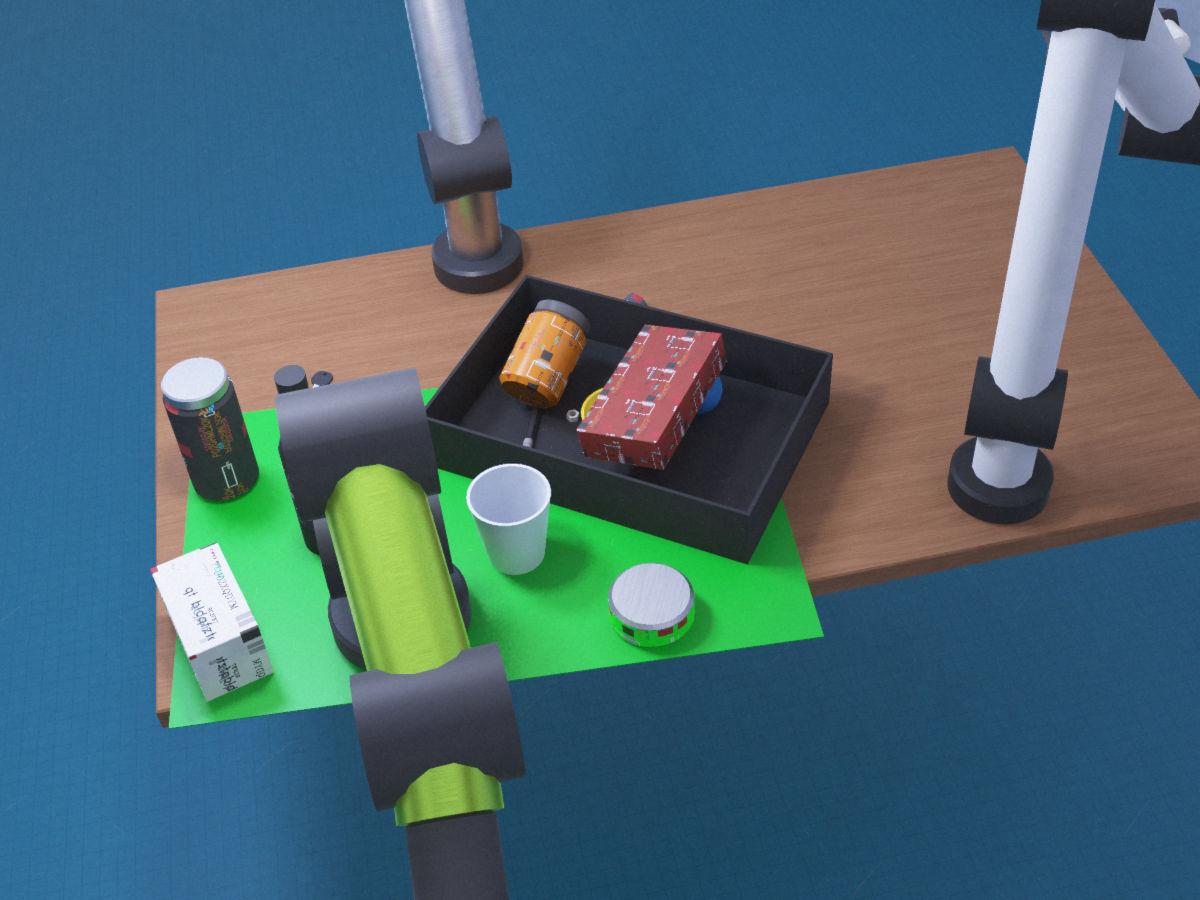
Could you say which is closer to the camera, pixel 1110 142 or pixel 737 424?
pixel 737 424

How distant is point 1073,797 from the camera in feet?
6.673

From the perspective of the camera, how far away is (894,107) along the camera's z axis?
3.242 meters

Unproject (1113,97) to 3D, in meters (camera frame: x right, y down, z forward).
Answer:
(0.442, -0.303, 1.279)

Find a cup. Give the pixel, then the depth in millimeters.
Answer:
[511, 504], 1547 millimeters

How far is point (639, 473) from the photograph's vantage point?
1622 mm

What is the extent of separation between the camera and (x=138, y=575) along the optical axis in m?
2.400

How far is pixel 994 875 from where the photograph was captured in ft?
6.426

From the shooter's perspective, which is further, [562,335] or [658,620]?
[562,335]

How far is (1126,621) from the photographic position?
223.8 cm

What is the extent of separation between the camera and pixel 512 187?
3103 mm

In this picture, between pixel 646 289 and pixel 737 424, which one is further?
pixel 646 289

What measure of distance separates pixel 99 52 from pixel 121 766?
2.078 meters

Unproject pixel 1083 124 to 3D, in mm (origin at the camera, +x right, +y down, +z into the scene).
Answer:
(416, -280, 1278)

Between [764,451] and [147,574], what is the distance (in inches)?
47.53

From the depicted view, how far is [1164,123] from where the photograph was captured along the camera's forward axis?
1.358 metres

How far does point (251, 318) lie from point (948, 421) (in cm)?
85.4

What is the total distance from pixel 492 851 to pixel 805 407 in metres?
0.657
